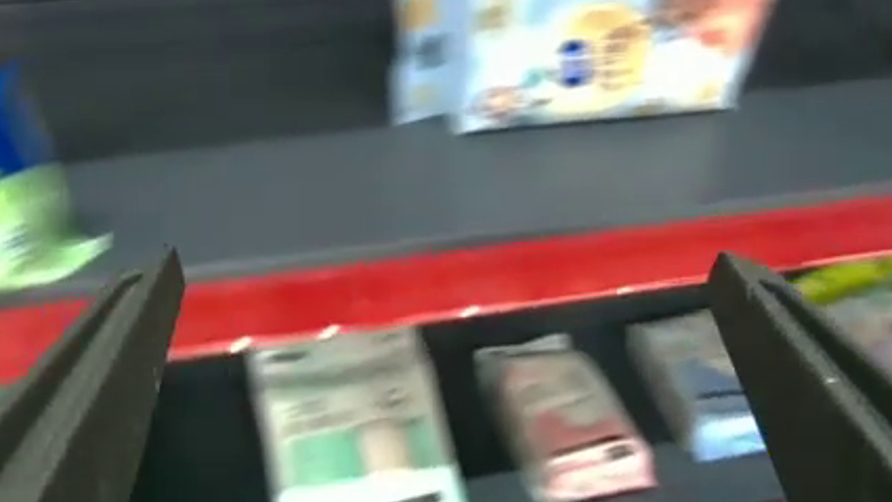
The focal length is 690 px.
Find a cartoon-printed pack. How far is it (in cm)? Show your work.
Position in the image: (601, 30)
Endpoints: (398, 43), (763, 23)
Span in pixels = sqrt((763 - 398)^2 + (43 - 23)^2) = 366 px
Physical span ≈ 23.8 cm
Distance from the camera = focal length * physical span / span in pixels = 690 * 23.8 / 366 = 44.9 cm
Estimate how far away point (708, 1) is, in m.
0.431
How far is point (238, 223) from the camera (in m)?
0.402
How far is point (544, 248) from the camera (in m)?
0.385
